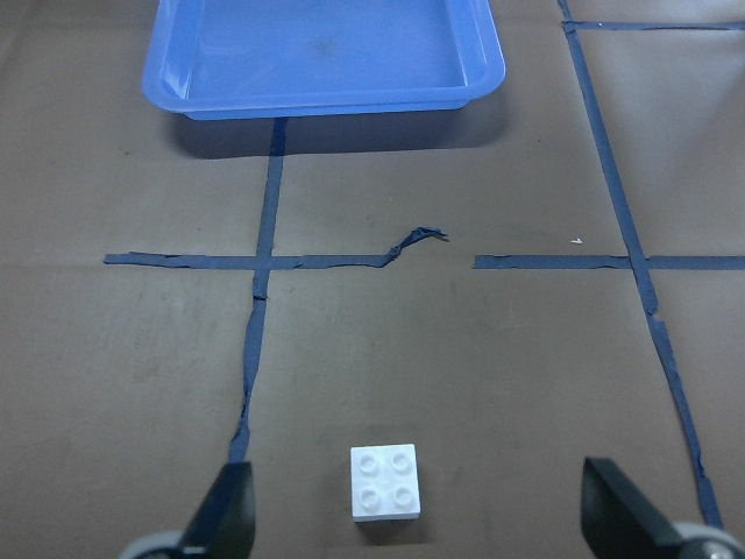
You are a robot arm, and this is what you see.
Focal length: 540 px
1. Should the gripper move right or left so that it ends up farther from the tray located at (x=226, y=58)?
Right.
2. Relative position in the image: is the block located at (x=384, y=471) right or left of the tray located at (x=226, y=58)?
Right.
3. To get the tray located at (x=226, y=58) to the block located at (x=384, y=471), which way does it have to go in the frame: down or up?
Down.
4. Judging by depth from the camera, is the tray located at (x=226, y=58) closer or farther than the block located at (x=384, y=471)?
Farther.
